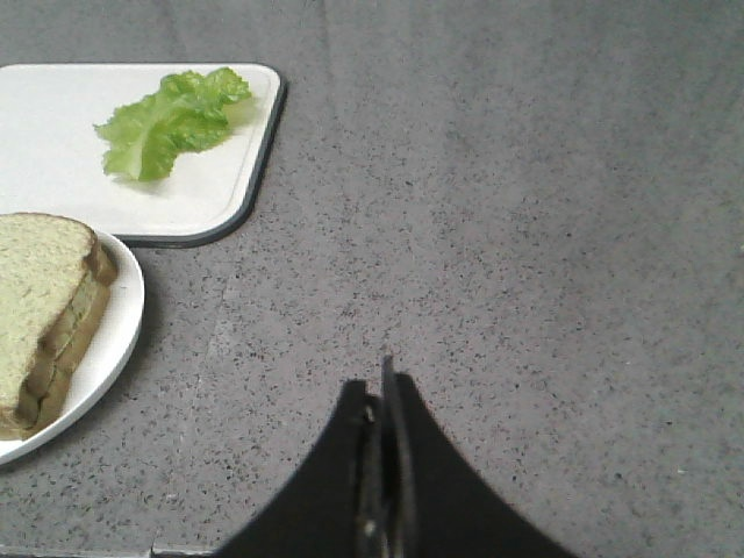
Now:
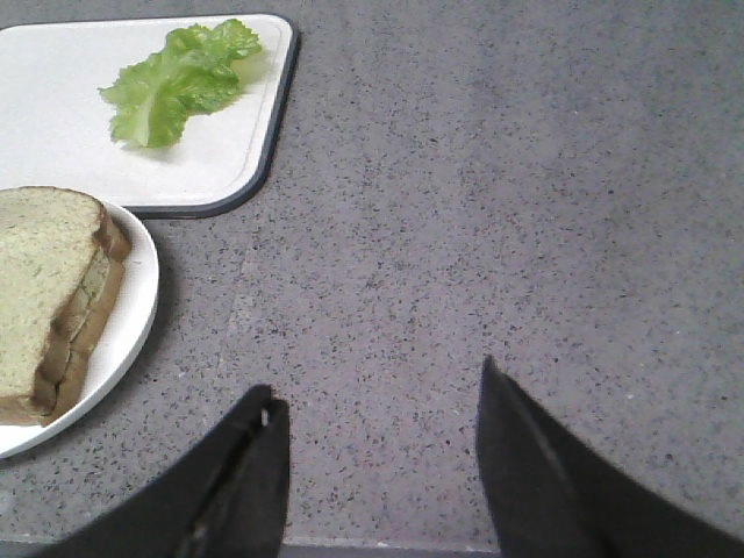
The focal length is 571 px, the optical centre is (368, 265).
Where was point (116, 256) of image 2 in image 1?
[104, 280]
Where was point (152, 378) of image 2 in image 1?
[133, 397]
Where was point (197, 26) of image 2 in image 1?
[190, 72]
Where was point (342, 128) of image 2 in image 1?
[324, 169]
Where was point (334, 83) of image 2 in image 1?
[317, 128]
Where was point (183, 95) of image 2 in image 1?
[174, 134]
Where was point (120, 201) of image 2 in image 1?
[109, 229]
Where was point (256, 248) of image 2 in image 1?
[238, 276]
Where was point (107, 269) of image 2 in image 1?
[94, 292]
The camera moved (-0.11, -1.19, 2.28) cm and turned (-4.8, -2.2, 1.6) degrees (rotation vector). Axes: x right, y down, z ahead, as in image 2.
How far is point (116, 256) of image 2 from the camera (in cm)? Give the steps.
Match in image 1: (104, 280)
Lens distortion: small
Corrected for the turn = (104, 280) rotated by (4.8, 2.2, -1.6) degrees = (130, 239)
Parallax in y = 239 − 256 = -17 px
Pixels from centre = 239 − 265 = -26 px
Depth = (focal length × move down − pixels from centre × move ahead) ÷ parallax = (571 × (-1.19) − (-26) × 2.28) ÷ (-17) = (-679.49 − (-59.28)) ÷ (-17) = -620.21 ÷ (-17) = 36.5 cm
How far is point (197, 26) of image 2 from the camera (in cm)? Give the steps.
Match in image 1: (190, 72)
Lens distortion: small
Corrected for the turn = (190, 72) rotated by (4.8, 2.2, -1.6) degrees = (202, 25)
Parallax in x = 202 − 197 = 5 px, too small to triangulate
Depth ≈ 50.8 cm
